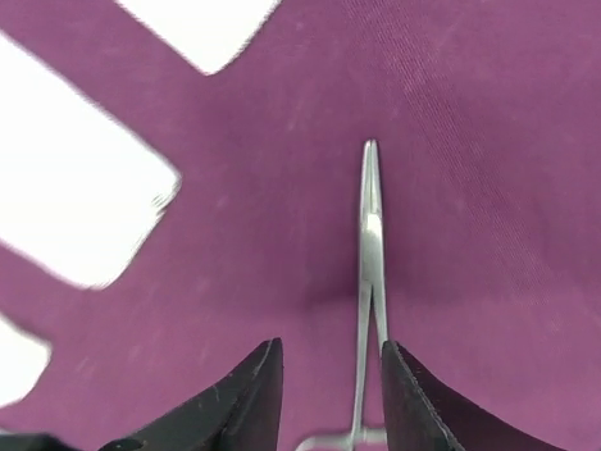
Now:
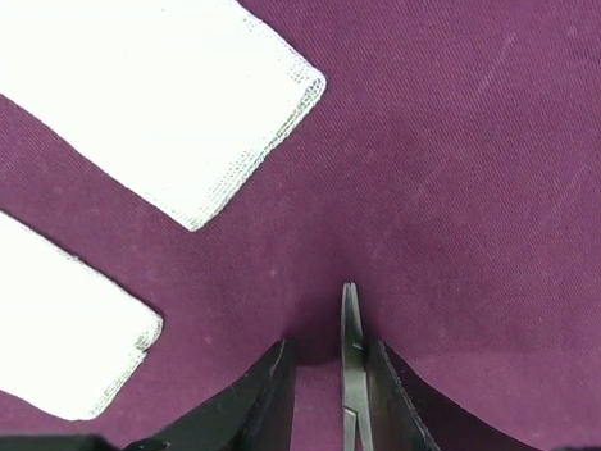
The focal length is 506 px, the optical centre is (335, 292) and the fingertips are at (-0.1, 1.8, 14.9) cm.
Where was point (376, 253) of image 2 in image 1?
[396, 110]
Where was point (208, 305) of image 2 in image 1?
[224, 163]
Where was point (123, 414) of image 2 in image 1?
[138, 282]
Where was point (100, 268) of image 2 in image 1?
[118, 115]
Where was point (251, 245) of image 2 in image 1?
[269, 95]
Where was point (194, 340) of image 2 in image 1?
[209, 202]
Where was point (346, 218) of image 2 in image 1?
[367, 67]
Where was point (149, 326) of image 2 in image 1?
[167, 184]
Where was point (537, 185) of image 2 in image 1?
[569, 36]
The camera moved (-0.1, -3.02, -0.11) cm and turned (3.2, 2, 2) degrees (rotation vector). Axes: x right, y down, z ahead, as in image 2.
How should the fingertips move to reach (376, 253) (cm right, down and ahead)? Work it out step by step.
Same point in image 1: (396, 110)
Lens distortion: small
With the camera's turn undone = (396, 110) rotated by (-3.2, -2, -2) degrees = (371, 140)
Shift in y = 140 - 253 = -113 px
Pixels from centre = 140 - 292 = -152 px
Depth = (focal length * move down - pixels from centre * move ahead) / shift = (506 * (-3.02) - (-152) * (-0.11)) / (-113) = (-1528.12 - 16.72) / (-113) = -1544.84 / (-113) = 13.7 cm
Right of the camera = (x - centre x) * depth / focal length = (376 - 335) * 13.7 / 506 = 1.1 cm
Down from the camera = (y - centre y) * depth / focal length = (253 - 292) * 13.7 / 506 = -1.1 cm
Offset = (right, down, depth) - fingertips = (1.1, -1.1, 13.7) - (-0.1, 1.8, 14.9) = (1.2, -2.9, -1.2) cm
Is that point where the fingertips would close? no
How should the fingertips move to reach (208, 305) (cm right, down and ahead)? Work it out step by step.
Same point in image 1: (224, 163)
Lens distortion: small
With the camera's turn undone = (224, 163) rotated by (-3.2, -2, -2) degrees = (203, 196)
Shift in y = 196 - 305 = -109 px
Pixels from centre = 196 - 292 = -96 px
Depth = (focal length * move down - pixels from centre * move ahead) / shift = (506 * (-3.02) - (-96) * (-0.11)) / (-109) = (-1528.12 - 10.56) / (-109) = -1538.68 / (-109) = 14.1 cm
Right of the camera = (x - centre x) * depth / focal length = (208 - 335) * 14.1 / 506 = -3.5 cm
Down from the camera = (y - centre y) * depth / focal length = (305 - 292) * 14.1 / 506 = 0.4 cm
Offset = (right, down, depth) - fingertips = (-3.5, 0.4, 14.1) - (-0.1, 1.8, 14.9) = (-3.4, -1.4, -0.8) cm
Is that point where the fingertips would close? maybe
